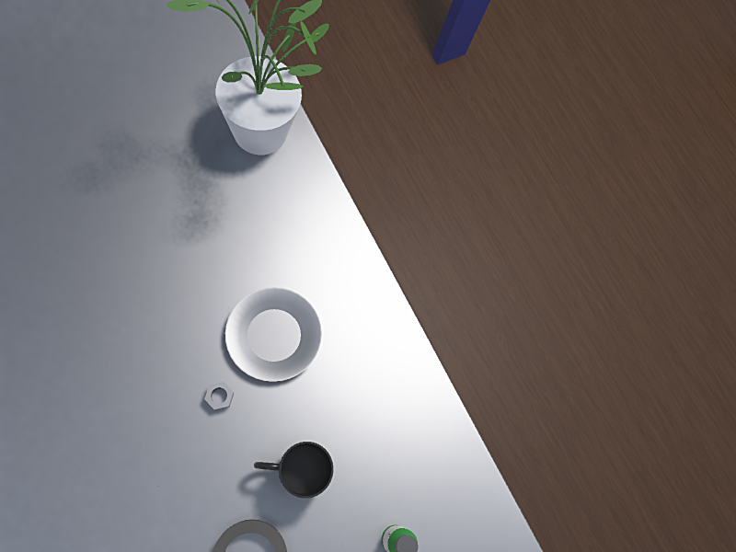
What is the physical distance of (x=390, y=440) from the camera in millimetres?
1017

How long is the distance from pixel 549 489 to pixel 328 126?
1249mm

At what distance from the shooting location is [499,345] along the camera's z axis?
1862mm

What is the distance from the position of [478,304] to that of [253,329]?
3.282ft

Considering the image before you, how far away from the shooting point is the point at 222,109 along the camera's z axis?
1.007 metres

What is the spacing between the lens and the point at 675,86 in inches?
87.78

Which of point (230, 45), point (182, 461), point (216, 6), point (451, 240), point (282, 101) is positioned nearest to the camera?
point (216, 6)

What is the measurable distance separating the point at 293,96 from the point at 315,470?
595 mm

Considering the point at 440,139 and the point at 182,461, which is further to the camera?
the point at 440,139

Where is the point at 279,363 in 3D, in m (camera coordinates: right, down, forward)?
(-0.142, 0.141, 1.020)

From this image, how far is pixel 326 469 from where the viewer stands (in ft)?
3.236

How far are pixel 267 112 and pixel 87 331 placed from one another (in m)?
0.446

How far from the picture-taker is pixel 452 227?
1.950 m

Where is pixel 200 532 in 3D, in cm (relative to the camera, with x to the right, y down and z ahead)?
(-24.7, 37.7, 93.9)

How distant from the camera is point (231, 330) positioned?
1.015 m

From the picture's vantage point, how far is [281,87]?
816 mm

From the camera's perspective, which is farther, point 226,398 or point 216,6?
point 226,398
